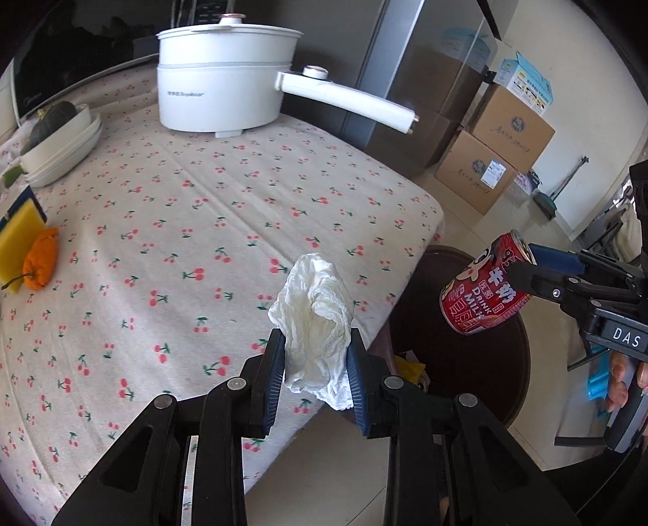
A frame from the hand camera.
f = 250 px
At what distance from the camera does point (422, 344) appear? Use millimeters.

466 millimeters or so.

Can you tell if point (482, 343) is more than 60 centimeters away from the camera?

no

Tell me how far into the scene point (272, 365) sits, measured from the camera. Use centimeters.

Somewhere near 9.0 centimeters.

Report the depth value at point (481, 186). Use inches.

The camera is 38.1 inches from point (481, 186).

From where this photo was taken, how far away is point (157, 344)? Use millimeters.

Approximately 141 millimeters.

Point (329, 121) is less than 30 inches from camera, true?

yes

